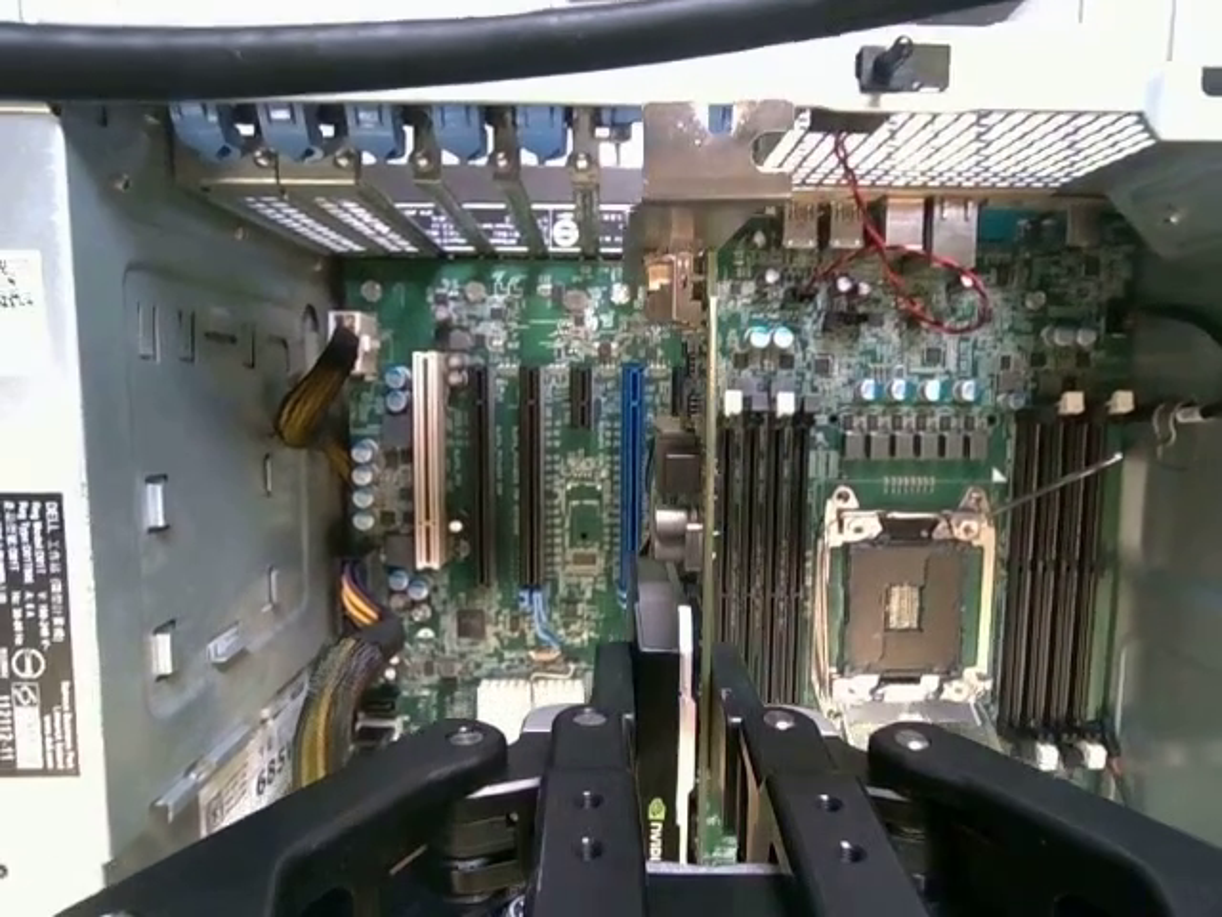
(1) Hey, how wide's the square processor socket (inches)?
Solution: 2.0
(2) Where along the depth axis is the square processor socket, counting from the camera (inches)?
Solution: 12.4
